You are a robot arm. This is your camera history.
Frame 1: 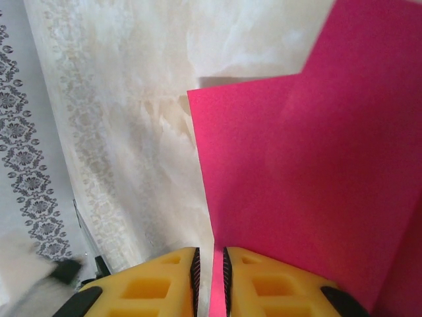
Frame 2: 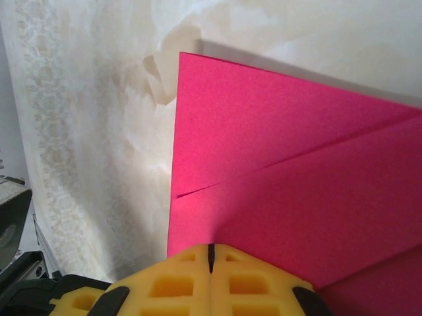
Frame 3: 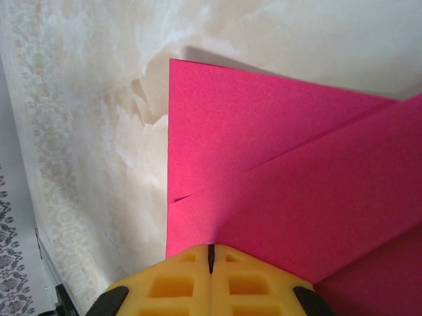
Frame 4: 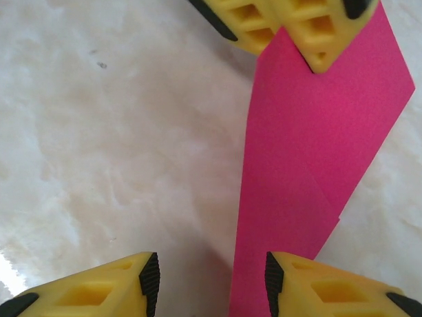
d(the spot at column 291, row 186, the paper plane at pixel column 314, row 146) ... 0.9 inches
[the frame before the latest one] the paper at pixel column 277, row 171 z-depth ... 2.6 inches
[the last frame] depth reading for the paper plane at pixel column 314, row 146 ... 4.7 inches
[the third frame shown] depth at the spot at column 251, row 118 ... 2.8 inches
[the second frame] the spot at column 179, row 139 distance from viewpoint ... 3.8 inches
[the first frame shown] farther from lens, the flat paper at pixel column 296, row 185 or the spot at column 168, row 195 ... the spot at column 168, row 195
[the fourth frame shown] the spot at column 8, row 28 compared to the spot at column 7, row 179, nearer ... the spot at column 7, row 179
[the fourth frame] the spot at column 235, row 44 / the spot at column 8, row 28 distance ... 5.1 inches
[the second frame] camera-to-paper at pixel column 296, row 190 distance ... 2.5 inches
